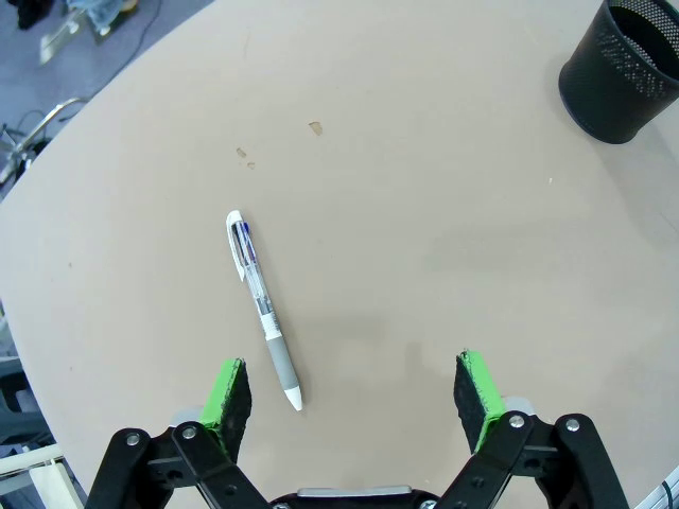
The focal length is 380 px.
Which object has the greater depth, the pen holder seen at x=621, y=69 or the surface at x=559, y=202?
the surface at x=559, y=202

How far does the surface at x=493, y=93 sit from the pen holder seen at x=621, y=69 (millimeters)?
roughly 102 millimeters

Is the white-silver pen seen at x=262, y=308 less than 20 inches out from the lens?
yes

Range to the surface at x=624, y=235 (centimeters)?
roughly 22.3 centimeters

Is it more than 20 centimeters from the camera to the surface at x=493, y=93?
yes

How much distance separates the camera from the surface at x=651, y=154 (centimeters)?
roughly 22.5 centimeters

